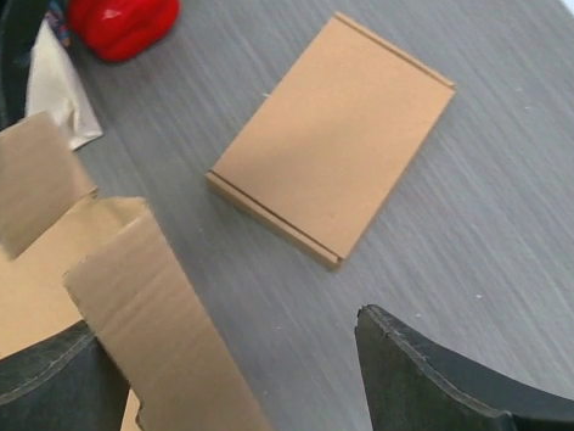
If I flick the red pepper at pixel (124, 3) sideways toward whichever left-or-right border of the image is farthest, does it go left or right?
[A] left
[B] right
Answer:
B
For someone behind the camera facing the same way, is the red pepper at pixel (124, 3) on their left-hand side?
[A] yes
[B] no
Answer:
A
